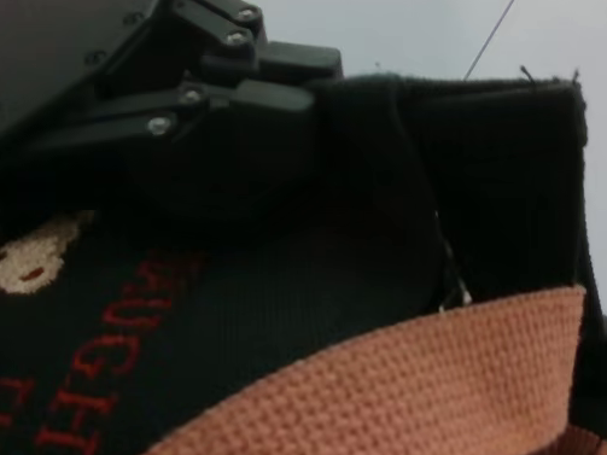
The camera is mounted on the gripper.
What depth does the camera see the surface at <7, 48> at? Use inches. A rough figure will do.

6in or so.

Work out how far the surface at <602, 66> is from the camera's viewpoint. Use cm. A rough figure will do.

Approximately 58cm.

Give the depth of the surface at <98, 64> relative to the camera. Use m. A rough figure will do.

The depth is 0.15m.

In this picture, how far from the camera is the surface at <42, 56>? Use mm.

Close to 149mm.

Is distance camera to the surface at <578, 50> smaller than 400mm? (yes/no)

No

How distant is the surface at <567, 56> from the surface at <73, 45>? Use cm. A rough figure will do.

Somewhere around 53cm.

